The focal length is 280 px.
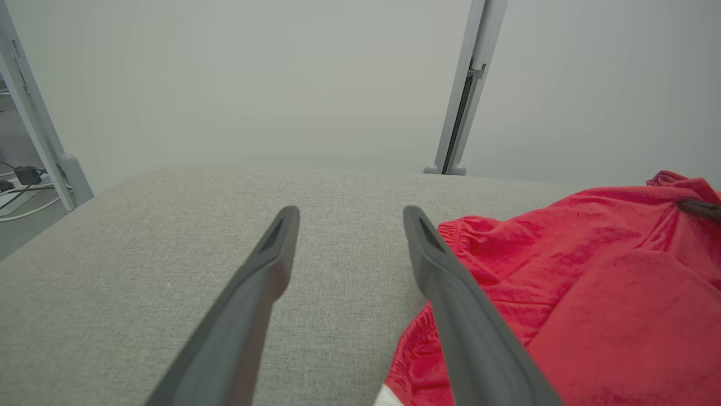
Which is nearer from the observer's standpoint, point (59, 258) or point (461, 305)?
point (461, 305)

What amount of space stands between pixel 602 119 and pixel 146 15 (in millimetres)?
1176

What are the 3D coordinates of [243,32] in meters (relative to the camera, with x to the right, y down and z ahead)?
(-0.267, -0.414, 0.608)

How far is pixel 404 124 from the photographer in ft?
2.383

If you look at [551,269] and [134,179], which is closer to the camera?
[551,269]

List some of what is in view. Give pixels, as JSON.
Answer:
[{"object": "gathered waistband", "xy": [459, 233]}]

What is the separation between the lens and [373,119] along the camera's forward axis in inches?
28.29

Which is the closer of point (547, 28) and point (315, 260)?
point (315, 260)

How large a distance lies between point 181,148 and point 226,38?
32.7 centimetres

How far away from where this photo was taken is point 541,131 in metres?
0.749

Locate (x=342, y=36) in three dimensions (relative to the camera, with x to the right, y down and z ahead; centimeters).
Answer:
(-4.0, -40.5, 61.3)

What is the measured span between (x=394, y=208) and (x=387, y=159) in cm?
47.0

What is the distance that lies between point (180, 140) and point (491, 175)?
906mm

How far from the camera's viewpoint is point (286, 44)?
2.039ft

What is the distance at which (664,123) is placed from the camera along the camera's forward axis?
73.3cm

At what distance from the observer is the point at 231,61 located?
640 millimetres

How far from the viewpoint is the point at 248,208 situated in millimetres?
320

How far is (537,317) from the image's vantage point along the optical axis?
192 mm
